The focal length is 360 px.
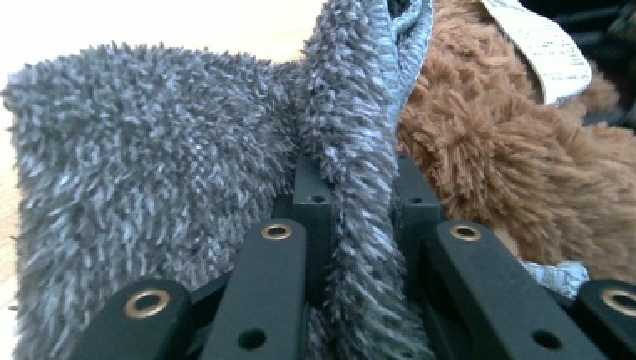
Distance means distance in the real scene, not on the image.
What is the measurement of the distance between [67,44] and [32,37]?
1.8cm

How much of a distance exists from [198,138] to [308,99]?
0.118 ft

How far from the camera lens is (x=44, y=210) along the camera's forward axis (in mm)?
95

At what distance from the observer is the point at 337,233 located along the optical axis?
82 mm

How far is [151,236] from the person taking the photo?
3.81 inches

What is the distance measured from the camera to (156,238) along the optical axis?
0.097 m

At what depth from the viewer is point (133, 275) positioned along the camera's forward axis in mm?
93

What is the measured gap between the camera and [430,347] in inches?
2.73

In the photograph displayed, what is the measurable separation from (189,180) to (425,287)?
7.0 cm

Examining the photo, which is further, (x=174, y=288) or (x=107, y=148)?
(x=107, y=148)

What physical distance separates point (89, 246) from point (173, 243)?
2.0 centimetres

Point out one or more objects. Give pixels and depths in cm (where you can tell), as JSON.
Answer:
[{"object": "grey fuzzy garment", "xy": [181, 185], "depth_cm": 10.4}, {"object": "brown plush toy", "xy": [526, 166], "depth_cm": 11.7}, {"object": "label", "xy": [541, 47]}]

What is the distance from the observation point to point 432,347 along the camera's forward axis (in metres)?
0.068

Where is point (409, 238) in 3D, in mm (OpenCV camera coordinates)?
(20, 13, 80)

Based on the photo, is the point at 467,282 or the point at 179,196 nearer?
the point at 467,282

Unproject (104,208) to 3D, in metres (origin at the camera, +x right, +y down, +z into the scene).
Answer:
(-0.056, 0.008, 0.097)

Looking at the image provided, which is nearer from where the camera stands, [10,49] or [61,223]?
[61,223]

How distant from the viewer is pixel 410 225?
0.079 metres
